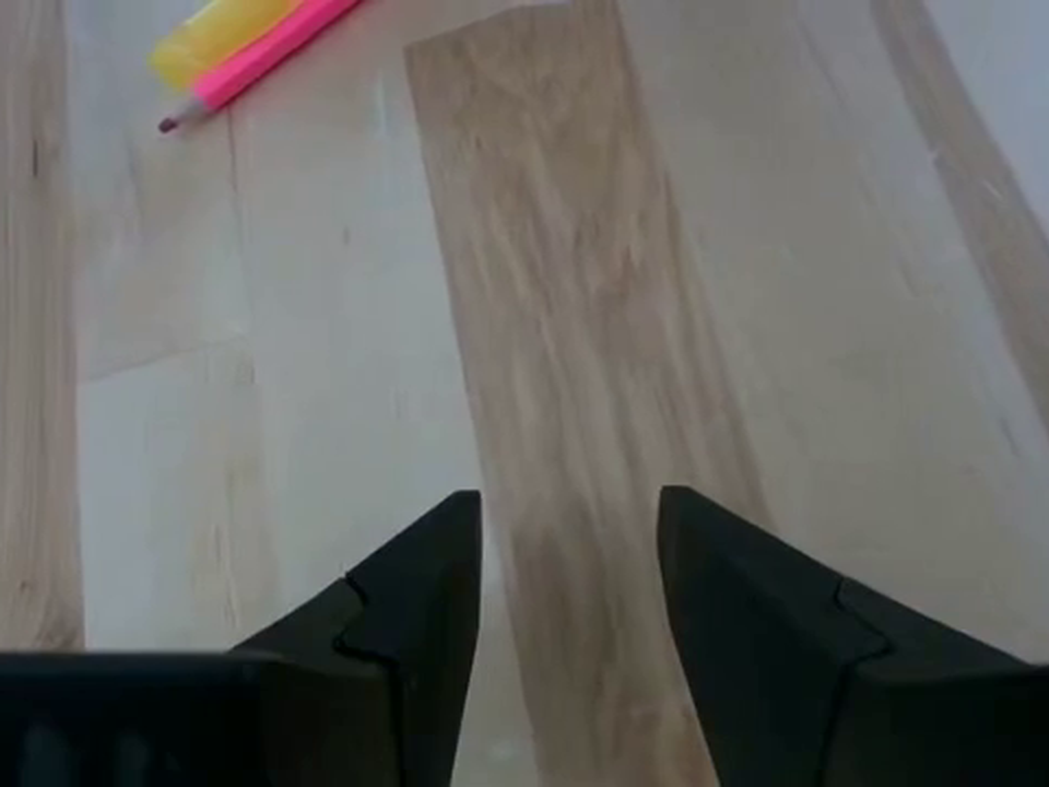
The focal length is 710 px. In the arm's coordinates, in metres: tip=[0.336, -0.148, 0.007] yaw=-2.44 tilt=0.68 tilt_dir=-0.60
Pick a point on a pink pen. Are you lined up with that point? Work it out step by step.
Pink pen: pixel (215, 88)
Where the gripper would land if lowered vertically: (586, 534)
Error right in the image ≈ -0.079 m
Error up in the image ≈ 0.101 m
Image right, in the arm's axes = (cos(yaw), sin(yaw)) = (cos(-2.44), sin(-2.44)) = (-0.764, -0.645)
Image up, in the arm's axes = (-sin(yaw), cos(yaw)) = (0.645, -0.764)
Move = error right · image right + error up · image up = -0.079 · (-0.764, -0.645) + 0.101 · (0.645, -0.764) = (0.126, -0.026) m
Goal = tip + move = (0.336, -0.148) + (0.126, -0.026) = (0.462, -0.174) m
Distance to move = √(0.126² + (-0.026)²) = 0.129 m
Lined up (within 0.02 m)? 0.129 ≥ 0.02, so no
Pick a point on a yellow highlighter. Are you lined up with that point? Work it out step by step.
Yellow highlighter: pixel (195, 51)
Where the gripper would land if lowered vertically: (586, 534)
Error right in the image ≈ -0.084 m
Error up in the image ≈ 0.110 m
Image right, in the arm's axes = (cos(yaw), sin(yaw)) = (cos(-2.44), sin(-2.44)) = (-0.764, -0.645)
Image up, in the arm's axes = (-sin(yaw), cos(yaw)) = (0.645, -0.764)
Move = error right · image right + error up · image up = -0.084 · (-0.764, -0.645) + 0.110 · (0.645, -0.764) = (0.135, -0.030) m
Goal = tip + move = (0.336, -0.148) + (0.135, -0.030) = (0.471, -0.178) m
Distance to move = √(0.135² + (-0.030)²) = 0.138 m
Lined up (within 0.02 m)? 0.138 ≥ 0.02, so no
